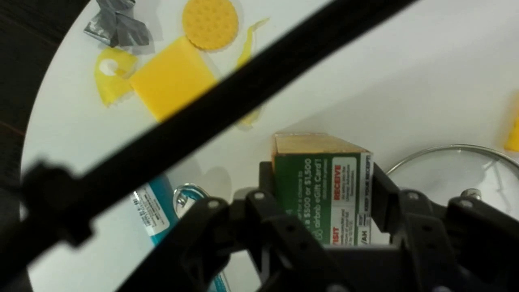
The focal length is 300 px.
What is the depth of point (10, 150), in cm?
103.4
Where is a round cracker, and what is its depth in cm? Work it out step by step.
Position in the image: (210, 24)
Edges: (182, 25), (238, 25)
Span in pixels = 238 - 182 = 56 px
True span ≈ 4.8 cm
Depth = focal length × true span / span in pixels = 300 × 4.8 / 56 = 25.7 cm
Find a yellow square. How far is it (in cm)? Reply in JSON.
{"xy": [174, 78], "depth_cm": 26.1}
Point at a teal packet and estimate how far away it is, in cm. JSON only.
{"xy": [156, 202], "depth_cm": 24.9}
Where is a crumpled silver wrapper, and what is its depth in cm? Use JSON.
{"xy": [117, 26], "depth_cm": 24.7}
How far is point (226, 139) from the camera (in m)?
0.271
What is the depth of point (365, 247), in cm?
9.8
